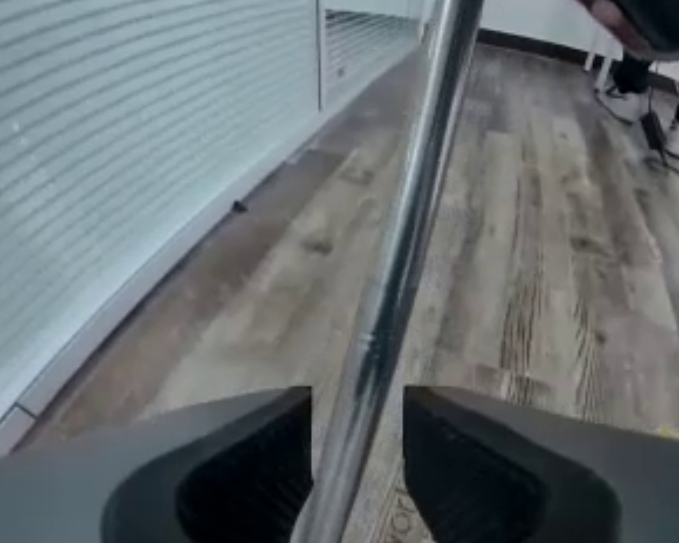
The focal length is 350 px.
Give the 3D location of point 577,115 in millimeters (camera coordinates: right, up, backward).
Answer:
(827, 522, -993)

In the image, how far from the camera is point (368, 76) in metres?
1.08

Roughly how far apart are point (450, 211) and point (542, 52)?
5.224ft

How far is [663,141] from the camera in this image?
0.86 metres

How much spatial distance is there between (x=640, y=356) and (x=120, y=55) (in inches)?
33.92

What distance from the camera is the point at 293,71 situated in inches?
28.34

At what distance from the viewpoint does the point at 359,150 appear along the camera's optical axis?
802mm

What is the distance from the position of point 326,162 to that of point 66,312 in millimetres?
579

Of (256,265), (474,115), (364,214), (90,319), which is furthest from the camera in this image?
(474,115)

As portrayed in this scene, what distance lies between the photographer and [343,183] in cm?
71.6

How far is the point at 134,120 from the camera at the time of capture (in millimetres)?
436

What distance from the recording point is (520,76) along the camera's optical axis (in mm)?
1237

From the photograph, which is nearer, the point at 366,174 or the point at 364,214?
the point at 364,214

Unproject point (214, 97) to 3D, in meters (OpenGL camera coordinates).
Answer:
(-0.224, 0.298, -0.553)

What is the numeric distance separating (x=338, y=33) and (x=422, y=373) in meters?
0.86

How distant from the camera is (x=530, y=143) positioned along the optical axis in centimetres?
84.0

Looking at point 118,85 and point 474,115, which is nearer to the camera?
point 118,85
